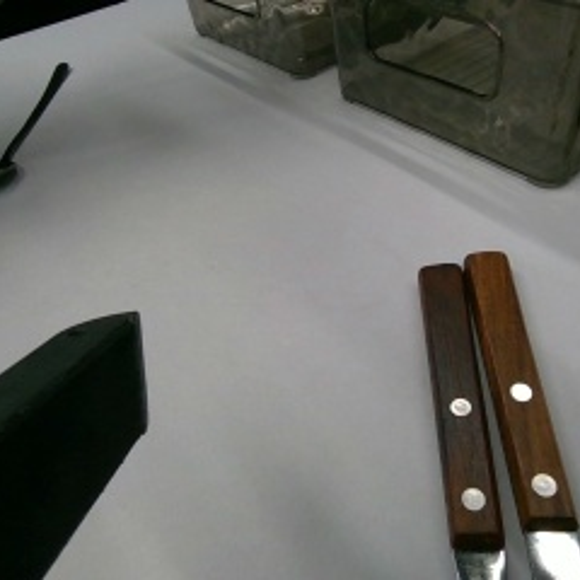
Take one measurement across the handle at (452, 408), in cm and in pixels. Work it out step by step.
True size ≈ 1.3 cm
Endpoints: (437, 411), (482, 405)
Apparent size = sqrt((482 - 437)^2 + (411 - 405)^2) = 45 px
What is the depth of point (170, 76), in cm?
36.4
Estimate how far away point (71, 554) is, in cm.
14.2
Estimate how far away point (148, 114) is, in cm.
32.7
